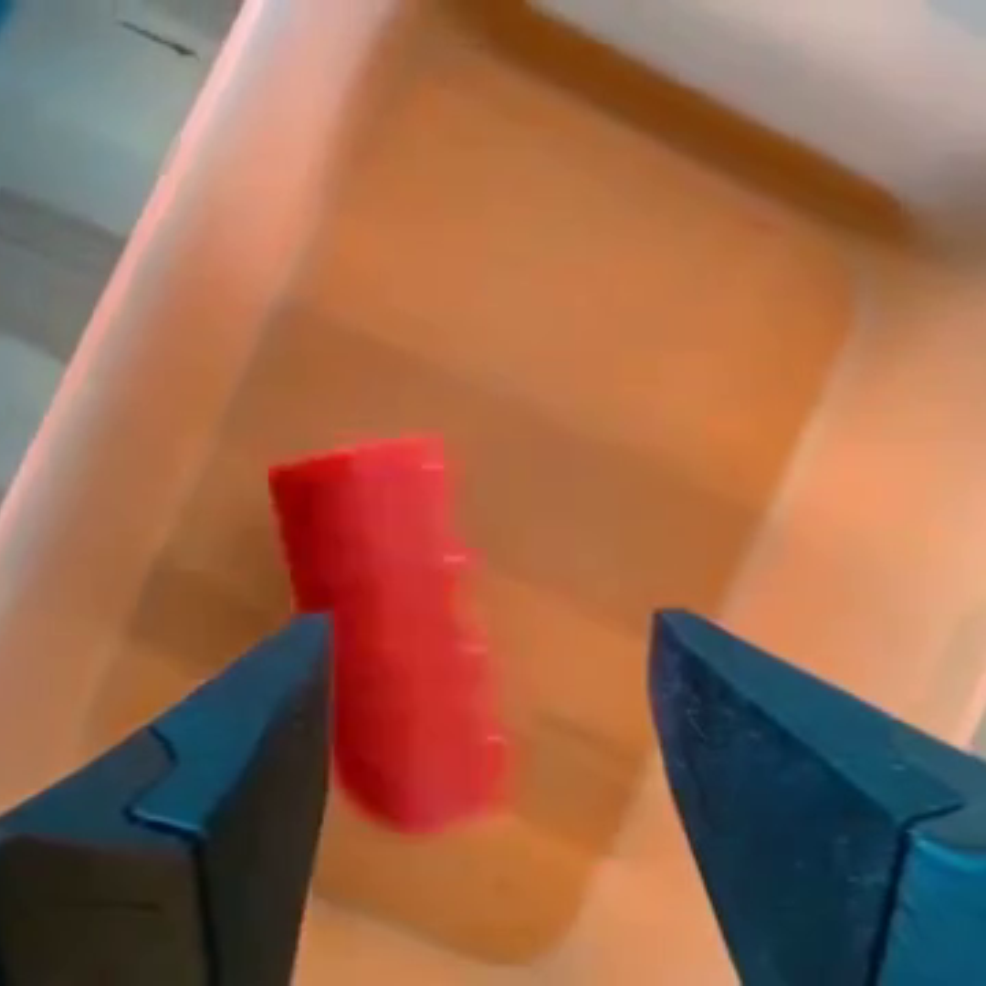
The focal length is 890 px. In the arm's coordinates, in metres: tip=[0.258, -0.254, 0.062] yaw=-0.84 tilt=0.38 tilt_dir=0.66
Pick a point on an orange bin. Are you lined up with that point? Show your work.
Orange bin: pixel (757, 360)
Where the gripper would land: (471, 613)
Gap right in the image ≈ 0.062 m
Gap up in the image ≈ 0.049 m
Image right, in the arm's axes = (cos(yaw), sin(yaw)) = (cos(-0.84), sin(-0.84)) = (0.667, -0.745)
Image up, in the arm's axes = (-sin(yaw), cos(yaw)) = (0.745, 0.667)
Move = gap right × image right + gap up × image up = 0.062 × (0.667, -0.745) + 0.049 × (0.745, 0.667) = (0.078, -0.014) m
New position = tip + move = (0.258, -0.254) + (0.078, -0.014) = (0.336, -0.268) m
Distance to move = √(0.078² + (-0.014)²) = 0.079 m
Lined up (within 0.02 m)? 0.079 ≥ 0.02, so no
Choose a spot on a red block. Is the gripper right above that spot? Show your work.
Red block: pixel (395, 636)
Where the gripper would land: (471, 613)
Gap right in the image ≈ -0.012 m
Gap up in the image ≈ -0.003 m
Image right, in the arm's axes = (cos(yaw), sin(yaw)) = (cos(-0.84), sin(-0.84)) = (0.667, -0.745)
Image up, in the arm's axes = (-sin(yaw), cos(yaw)) = (0.745, 0.667)
Move = gap right × image right + gap up × image up = -0.012 × (0.667, -0.745) + (-0.003) × (0.745, 0.667) = (-0.010, 0.007) m
New position = tip + move = (0.258, -0.254) + (-0.010, 0.007) = (0.248, -0.247) m
Distance to move = √((-0.010)² + 0.007²) = 0.012 m
Lined up (within 0.02 m)? 0.012 < 0.02, so yes
